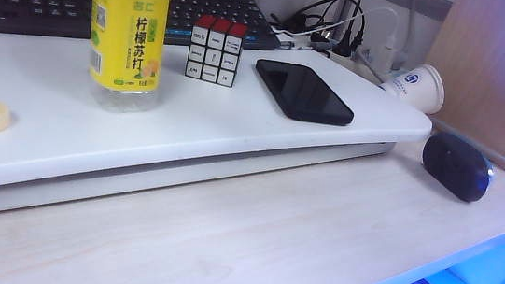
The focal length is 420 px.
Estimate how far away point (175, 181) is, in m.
0.409
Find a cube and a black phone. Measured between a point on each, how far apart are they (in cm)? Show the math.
Cube: at (217, 36), depth: about 47.2 cm
Black phone: at (304, 97), depth: about 49.1 cm
Offset across the image: about 11.9 cm
Depth offset = 49.1 - 47.2 = 1.9 cm
Total distance = sqrt(offset across the image^2 + depth offset^2) = sqrt(11.9^2 + 1.9^2) = 12.1 cm
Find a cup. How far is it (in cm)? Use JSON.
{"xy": [418, 87], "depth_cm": 61.8}
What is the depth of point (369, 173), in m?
0.529
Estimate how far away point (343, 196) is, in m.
0.470
